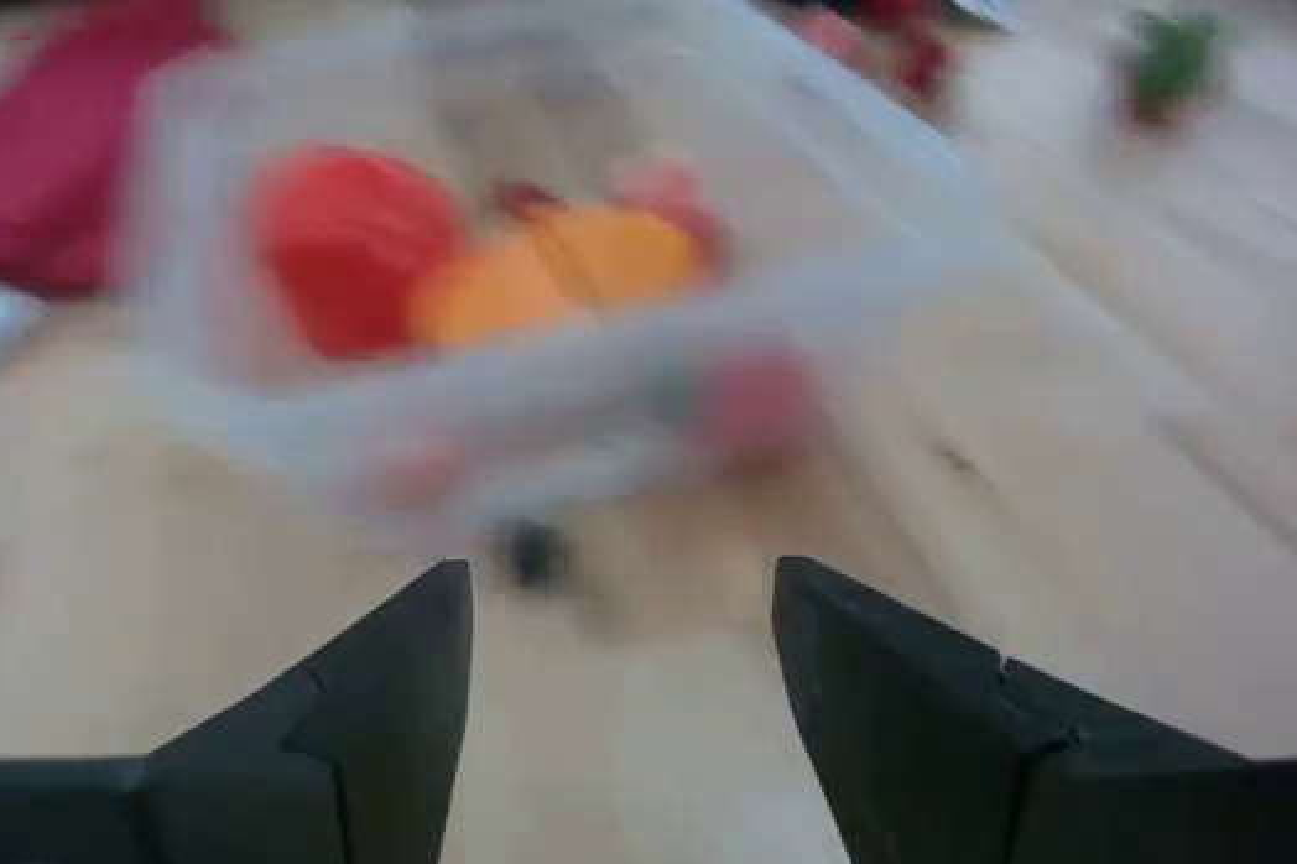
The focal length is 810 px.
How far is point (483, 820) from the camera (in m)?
0.152
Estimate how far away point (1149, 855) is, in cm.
4.9
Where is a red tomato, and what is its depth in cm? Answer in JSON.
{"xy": [360, 219], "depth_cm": 20.2}
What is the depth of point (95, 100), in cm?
37.3
